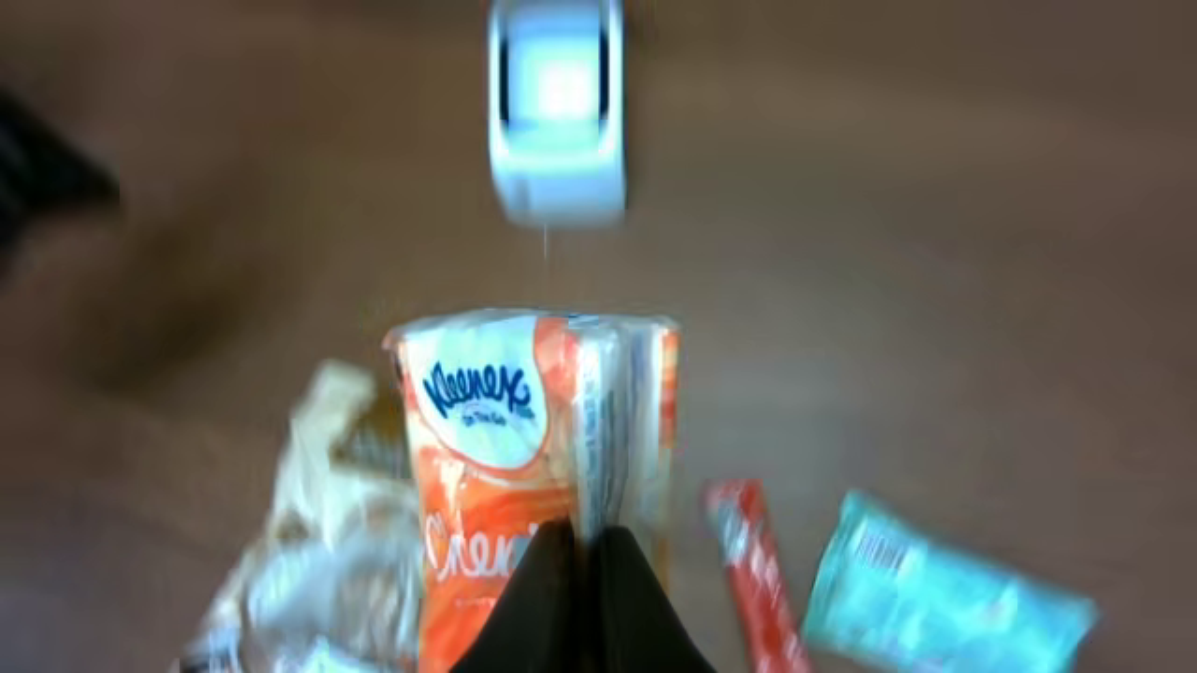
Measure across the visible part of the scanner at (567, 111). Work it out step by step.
True span ~ 8.9 cm
Opposite edges: (490, 113), (626, 111)
Span in pixels = sqrt((626 - 490)**2 + (113 - 111)**2) = 136 px
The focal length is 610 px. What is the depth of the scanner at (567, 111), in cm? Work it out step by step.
Distance from the camera = focal length * true span / span in pixels = 610 * 8.9 / 136 = 39.9 cm
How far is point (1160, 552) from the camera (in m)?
0.33
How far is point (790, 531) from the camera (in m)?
0.36
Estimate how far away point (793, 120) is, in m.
0.44
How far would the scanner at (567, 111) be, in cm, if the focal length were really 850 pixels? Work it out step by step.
Distance from the camera = focal length * true span / span in pixels = 850 * 8.9 / 136 = 55.6 cm
